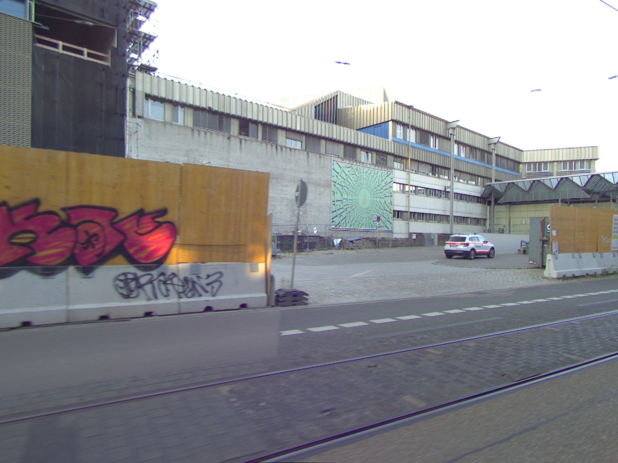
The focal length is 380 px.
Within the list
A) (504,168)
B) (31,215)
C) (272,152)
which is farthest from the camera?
(504,168)

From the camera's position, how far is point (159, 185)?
753 cm

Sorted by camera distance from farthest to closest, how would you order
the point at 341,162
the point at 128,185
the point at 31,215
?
1. the point at 341,162
2. the point at 128,185
3. the point at 31,215

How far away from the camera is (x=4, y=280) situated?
20.4 ft

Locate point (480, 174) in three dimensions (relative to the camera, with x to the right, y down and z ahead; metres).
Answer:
(25.60, -8.13, 58.14)

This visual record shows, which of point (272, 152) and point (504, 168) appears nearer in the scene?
point (272, 152)

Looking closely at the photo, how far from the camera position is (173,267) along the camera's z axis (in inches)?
307

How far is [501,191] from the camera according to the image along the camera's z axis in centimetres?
5407

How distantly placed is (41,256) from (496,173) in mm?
63782

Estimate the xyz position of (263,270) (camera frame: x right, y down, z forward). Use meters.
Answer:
(-1.09, 0.88, 8.92)

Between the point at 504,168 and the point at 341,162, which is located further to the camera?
the point at 504,168

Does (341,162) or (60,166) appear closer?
(60,166)

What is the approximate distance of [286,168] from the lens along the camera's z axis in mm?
32958

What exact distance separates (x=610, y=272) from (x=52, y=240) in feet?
73.9

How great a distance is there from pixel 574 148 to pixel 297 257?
6294cm

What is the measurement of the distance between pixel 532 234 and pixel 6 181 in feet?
73.9

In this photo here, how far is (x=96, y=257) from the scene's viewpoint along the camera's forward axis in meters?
6.98

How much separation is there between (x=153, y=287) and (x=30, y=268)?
211cm

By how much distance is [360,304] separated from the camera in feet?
29.8

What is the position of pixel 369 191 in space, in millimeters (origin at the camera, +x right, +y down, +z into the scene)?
(6305, -4027, 40215)

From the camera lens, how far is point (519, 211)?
55104 mm

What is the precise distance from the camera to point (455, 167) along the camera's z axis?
52240mm

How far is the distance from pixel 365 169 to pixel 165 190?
111 ft
